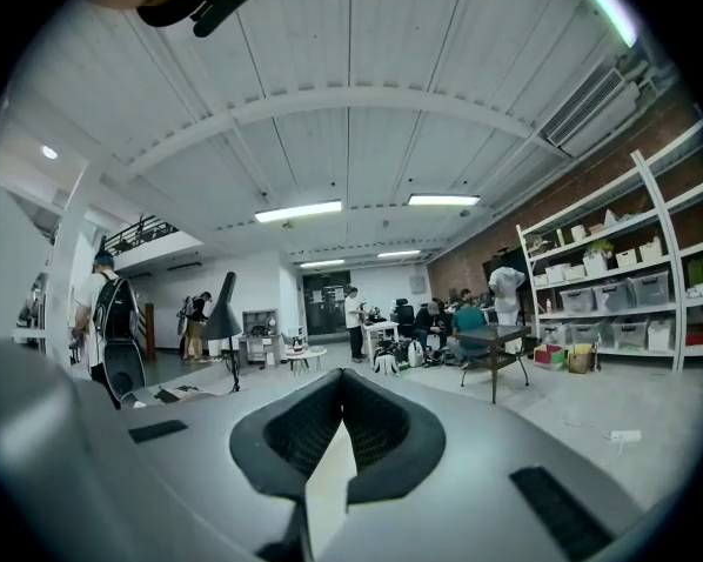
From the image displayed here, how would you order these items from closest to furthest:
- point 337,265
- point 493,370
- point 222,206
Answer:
point 493,370
point 222,206
point 337,265

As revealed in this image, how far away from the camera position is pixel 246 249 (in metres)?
4.254

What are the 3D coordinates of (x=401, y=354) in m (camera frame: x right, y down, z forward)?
(0.917, 1.336, 3.048)

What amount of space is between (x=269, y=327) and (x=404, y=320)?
3.301m

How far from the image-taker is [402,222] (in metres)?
4.027

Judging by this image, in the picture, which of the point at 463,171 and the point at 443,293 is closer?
the point at 463,171

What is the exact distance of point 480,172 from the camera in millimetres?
2321

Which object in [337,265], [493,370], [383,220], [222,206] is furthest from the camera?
[337,265]

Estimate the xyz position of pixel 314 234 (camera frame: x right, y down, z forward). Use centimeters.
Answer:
(-87.9, -111.2, 410.8)

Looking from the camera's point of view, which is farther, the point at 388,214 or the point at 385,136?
the point at 388,214

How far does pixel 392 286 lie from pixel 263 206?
4.268 metres

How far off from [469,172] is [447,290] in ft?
13.769

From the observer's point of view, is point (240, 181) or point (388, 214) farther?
point (388, 214)

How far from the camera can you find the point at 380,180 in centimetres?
253.5

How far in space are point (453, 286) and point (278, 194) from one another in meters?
5.754

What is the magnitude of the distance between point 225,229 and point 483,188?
17.106 ft

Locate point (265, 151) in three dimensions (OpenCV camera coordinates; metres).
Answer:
(-1.003, -1.541, 1.690)

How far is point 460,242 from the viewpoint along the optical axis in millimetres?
4841

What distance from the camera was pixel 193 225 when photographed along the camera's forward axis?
261.4 cm

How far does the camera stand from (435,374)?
2.494 meters

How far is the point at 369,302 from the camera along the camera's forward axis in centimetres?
549.3

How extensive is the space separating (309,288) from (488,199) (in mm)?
5349

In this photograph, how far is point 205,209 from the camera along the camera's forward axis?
2382 millimetres
